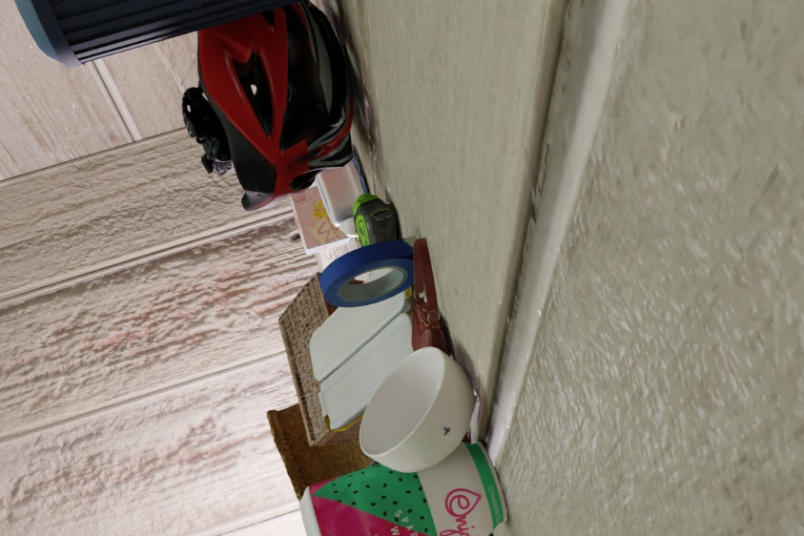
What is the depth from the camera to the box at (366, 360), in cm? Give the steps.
Edges: (342, 307), (342, 429)
Physical size across the view ≈ 13.1 cm
Size in pixels = 429 - 307 = 122 px
Focal length ≈ 880 px
Depth = focal length × physical size / size in pixels = 880 × 13.1 / 122 = 94.5 cm
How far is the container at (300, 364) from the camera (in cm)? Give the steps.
Edges: (310, 278), (344, 440)
Physical size across the view ≈ 20.7 cm
Size in pixels = √((344 - 310)² + (440 - 278)²) = 166 px
Depth = focal length × physical size / size in pixels = 880 × 20.7 / 166 = 109.7 cm
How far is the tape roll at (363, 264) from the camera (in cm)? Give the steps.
Edges: (319, 285), (413, 265)
Physical size across the view ≈ 8.7 cm
Size in pixels = √((413 - 319)² + (285 - 265)²) = 96 px
Depth = focal length × physical size / size in pixels = 880 × 8.7 / 96 = 79.7 cm
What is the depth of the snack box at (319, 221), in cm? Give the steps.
Edges: (310, 187), (332, 247)
Physical size across the view ≈ 10.5 cm
Size in pixels = √((332 - 310)² + (247 - 187)²) = 64 px
Depth = focal length × physical size / size in pixels = 880 × 10.5 / 64 = 144.4 cm
